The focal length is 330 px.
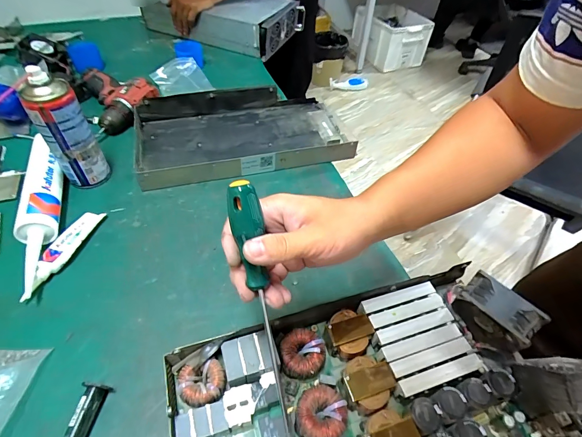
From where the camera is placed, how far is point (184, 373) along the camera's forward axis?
1.132 feet

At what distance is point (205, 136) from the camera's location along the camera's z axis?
66.1cm

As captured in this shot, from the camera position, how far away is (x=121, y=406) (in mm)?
352

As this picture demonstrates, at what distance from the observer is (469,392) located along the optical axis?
34.3 centimetres

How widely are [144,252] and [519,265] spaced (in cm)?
143.3

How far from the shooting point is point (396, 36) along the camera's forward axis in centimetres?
229.2

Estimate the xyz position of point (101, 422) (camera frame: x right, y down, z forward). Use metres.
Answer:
(-0.194, 0.209, 0.342)

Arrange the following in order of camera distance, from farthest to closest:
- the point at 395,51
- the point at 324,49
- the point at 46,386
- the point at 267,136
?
the point at 395,51, the point at 324,49, the point at 267,136, the point at 46,386

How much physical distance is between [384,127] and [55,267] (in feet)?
6.207

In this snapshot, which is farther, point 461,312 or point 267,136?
point 267,136

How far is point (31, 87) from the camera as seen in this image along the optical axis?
0.439m

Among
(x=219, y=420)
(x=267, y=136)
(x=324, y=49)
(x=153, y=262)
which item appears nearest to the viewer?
(x=219, y=420)

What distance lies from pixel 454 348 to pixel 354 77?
231.3cm

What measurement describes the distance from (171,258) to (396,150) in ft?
5.349

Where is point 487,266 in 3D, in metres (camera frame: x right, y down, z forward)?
(0.829, 0.203, 1.414)

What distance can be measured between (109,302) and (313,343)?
265 millimetres

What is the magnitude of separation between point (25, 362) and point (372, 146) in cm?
176.9

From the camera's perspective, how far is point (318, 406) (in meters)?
0.335

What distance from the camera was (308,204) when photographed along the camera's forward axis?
28.0 centimetres

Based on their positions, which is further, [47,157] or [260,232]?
[47,157]

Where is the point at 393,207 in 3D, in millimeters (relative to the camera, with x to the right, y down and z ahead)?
(93, -10, 303)

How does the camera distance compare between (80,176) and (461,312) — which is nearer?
(461,312)

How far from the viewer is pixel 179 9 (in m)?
0.844
